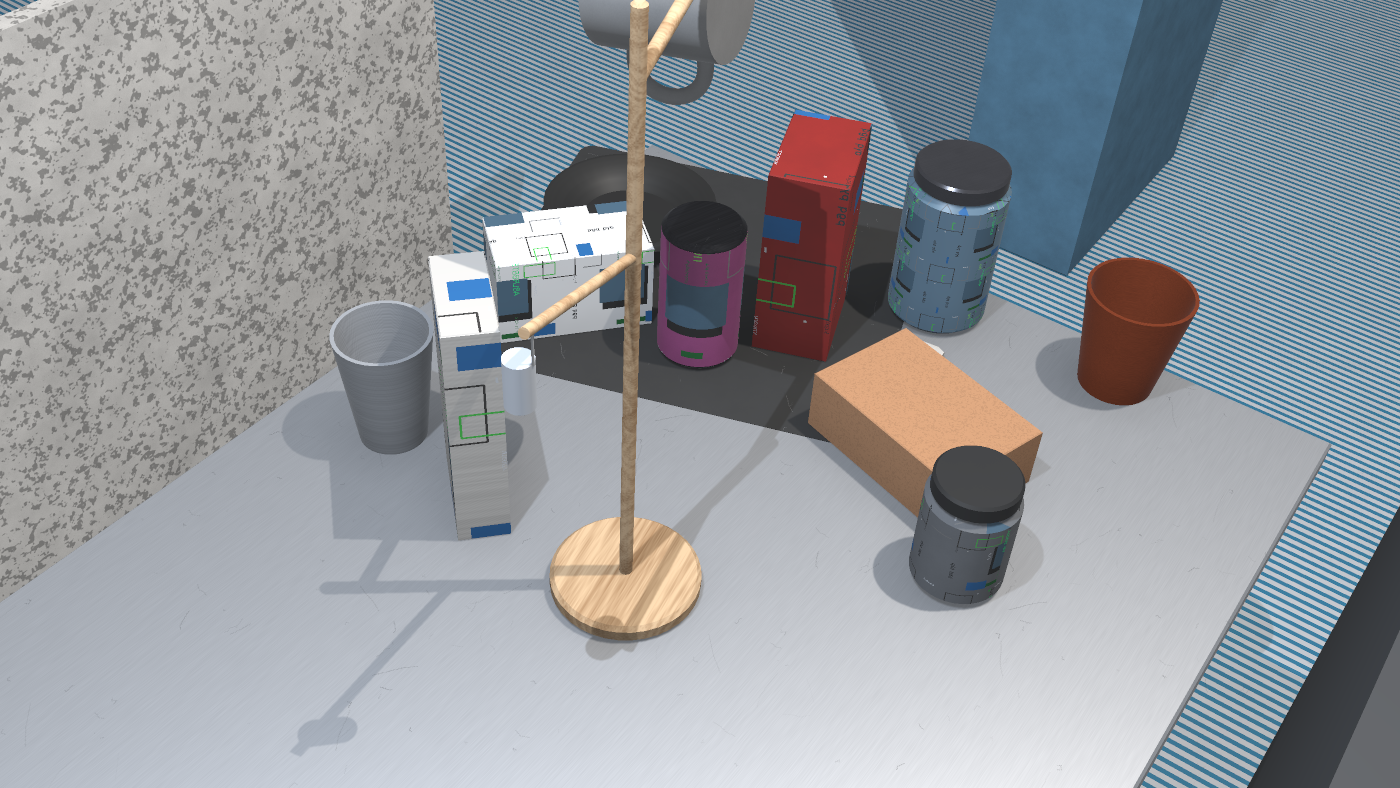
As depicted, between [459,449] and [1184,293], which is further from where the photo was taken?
[1184,293]

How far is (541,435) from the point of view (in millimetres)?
1106

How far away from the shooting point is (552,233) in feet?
3.822

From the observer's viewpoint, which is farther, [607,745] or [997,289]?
[997,289]

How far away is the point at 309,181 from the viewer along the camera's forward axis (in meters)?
1.466

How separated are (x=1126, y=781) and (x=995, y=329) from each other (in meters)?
0.436

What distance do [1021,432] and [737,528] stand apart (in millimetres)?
217

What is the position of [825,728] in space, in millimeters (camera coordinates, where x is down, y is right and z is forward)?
(211, 79, 924)

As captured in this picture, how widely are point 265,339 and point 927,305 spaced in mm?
711

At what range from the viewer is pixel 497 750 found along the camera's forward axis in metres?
0.900

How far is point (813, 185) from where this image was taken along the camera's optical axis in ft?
3.535

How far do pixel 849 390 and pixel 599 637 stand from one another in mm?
267

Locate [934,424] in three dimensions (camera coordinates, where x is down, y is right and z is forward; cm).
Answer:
(2.2, 17.0, 106.0)

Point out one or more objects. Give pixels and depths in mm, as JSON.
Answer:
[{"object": "can", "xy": [700, 283], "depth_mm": 1109}]

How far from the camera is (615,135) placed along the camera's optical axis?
2.702 m

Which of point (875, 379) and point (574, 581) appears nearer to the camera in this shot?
point (574, 581)

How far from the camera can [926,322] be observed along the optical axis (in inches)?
47.51

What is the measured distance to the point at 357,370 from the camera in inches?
40.01
